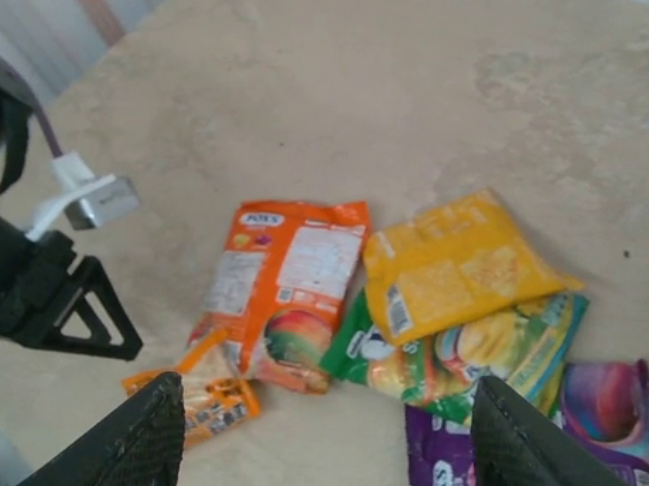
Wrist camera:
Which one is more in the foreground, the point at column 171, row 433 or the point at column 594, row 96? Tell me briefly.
That's the point at column 171, row 433.
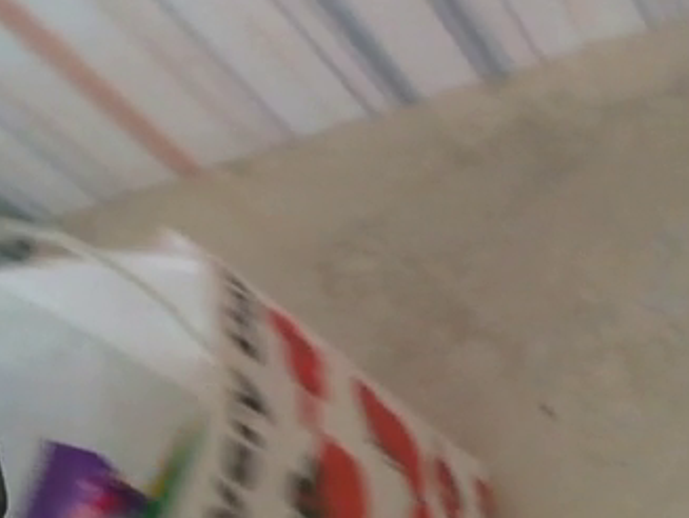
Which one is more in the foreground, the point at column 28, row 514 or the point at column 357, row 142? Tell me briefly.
That's the point at column 28, row 514.
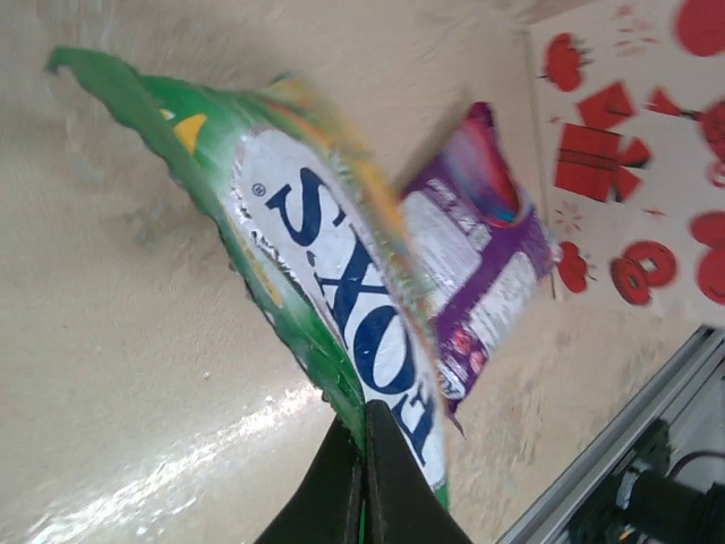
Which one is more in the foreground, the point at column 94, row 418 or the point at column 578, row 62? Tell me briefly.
That's the point at column 94, row 418.
